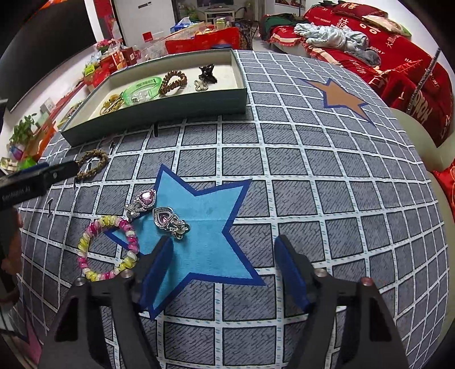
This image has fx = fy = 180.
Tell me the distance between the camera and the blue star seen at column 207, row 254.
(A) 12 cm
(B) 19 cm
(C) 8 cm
(A)
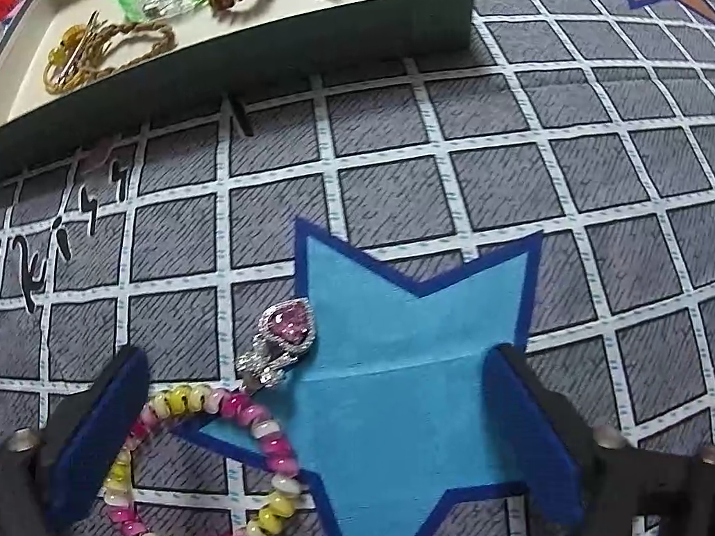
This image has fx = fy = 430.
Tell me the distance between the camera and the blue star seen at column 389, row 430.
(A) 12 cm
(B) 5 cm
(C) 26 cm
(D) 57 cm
(A)
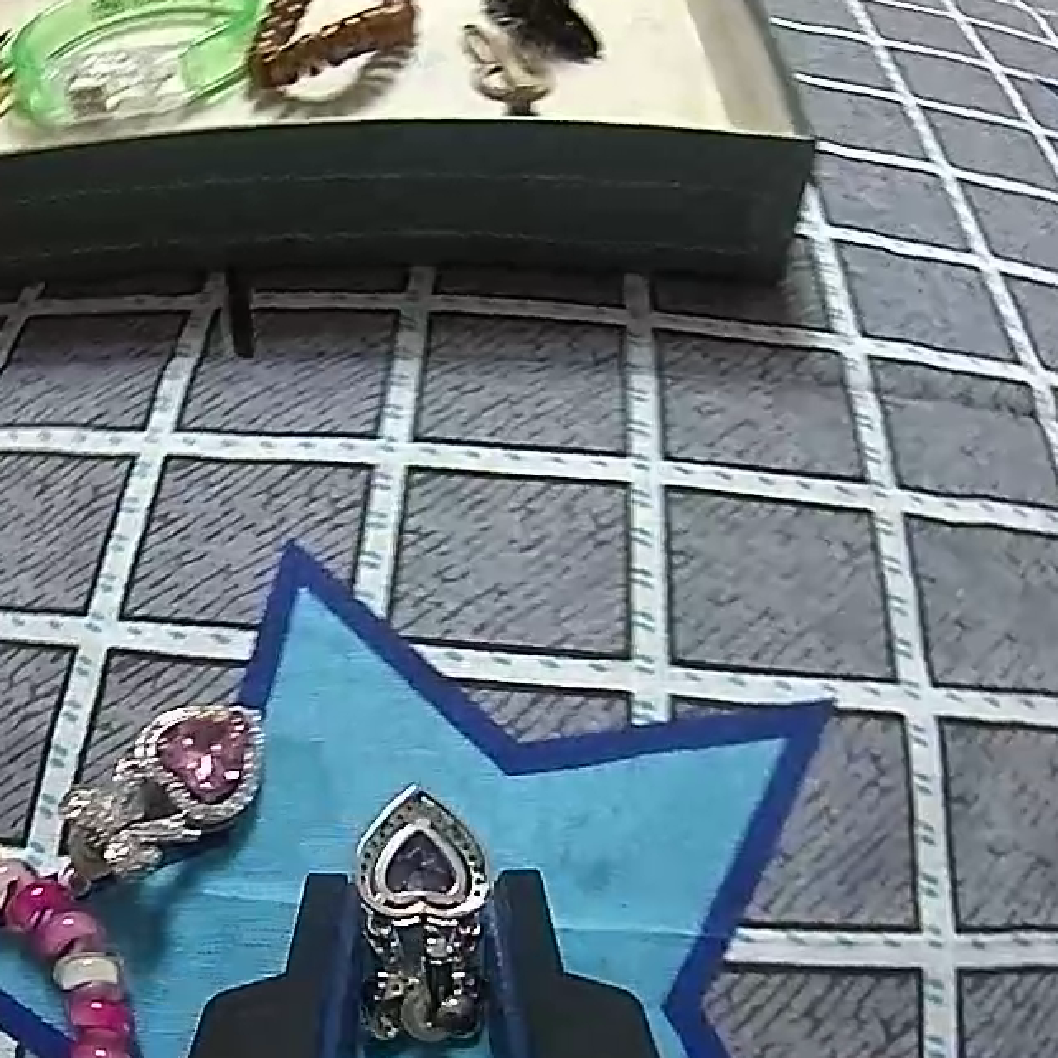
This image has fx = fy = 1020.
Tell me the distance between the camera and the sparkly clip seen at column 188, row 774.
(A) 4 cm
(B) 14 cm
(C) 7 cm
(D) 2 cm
(B)
